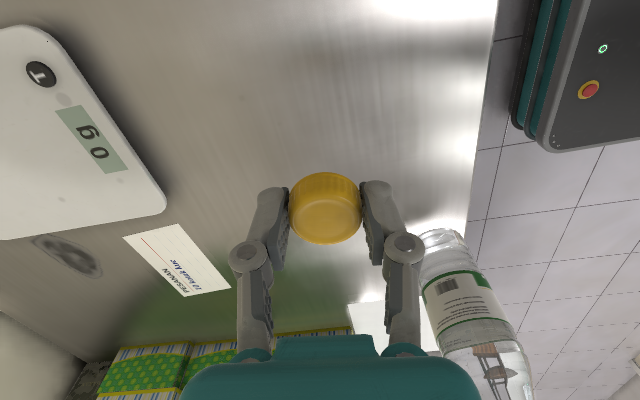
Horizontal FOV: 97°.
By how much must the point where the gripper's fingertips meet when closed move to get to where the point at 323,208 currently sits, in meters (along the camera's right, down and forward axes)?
(-0.001, -0.002, -0.008)

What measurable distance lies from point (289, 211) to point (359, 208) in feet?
0.09

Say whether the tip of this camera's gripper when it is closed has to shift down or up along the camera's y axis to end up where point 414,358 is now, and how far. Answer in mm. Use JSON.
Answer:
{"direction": "down", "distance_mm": 26}

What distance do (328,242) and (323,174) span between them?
0.03 meters

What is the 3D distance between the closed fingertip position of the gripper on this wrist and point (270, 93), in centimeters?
15.2

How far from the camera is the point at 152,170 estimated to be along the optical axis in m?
0.28

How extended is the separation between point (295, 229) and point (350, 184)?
0.03 m

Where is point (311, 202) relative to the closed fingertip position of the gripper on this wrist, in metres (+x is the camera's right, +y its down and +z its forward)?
(-0.005, -0.005, -0.011)

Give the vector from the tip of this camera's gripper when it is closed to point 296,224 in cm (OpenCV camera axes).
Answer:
(-1.2, 0.4, -0.3)

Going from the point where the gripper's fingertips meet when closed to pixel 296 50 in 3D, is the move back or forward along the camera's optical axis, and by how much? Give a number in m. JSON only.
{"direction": "forward", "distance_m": 0.093}

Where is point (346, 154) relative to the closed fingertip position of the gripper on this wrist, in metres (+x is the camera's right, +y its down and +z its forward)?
(0.023, -0.048, 0.147)

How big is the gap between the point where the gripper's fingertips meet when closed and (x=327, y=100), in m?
0.15

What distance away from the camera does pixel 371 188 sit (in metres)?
0.12

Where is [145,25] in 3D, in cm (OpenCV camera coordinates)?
(-12.4, -12.4, 20.4)

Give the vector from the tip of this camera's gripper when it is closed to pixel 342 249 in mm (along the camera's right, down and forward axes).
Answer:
(25, 55, 229)

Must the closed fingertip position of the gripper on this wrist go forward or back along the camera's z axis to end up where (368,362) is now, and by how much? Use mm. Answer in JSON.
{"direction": "back", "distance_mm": 64}

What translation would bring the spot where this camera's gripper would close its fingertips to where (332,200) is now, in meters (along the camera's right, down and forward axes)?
(0.003, -0.005, -0.011)

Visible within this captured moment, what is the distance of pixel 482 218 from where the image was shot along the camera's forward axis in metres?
1.39

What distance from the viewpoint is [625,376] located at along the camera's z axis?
8.354ft

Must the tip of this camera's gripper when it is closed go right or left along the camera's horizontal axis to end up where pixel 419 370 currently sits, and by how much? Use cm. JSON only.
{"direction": "right", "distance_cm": 1.6}
